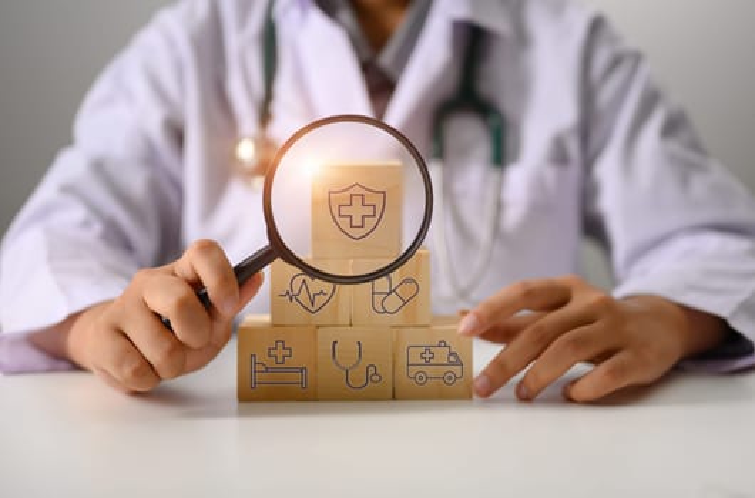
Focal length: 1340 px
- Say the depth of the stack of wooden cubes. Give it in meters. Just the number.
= 0.642
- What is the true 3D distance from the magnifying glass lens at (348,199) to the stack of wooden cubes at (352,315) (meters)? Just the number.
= 0.058
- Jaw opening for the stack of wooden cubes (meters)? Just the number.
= 0.113
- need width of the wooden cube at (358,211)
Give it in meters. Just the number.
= 0.047
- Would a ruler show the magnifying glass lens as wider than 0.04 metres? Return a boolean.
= True
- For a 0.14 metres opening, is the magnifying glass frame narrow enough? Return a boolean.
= True
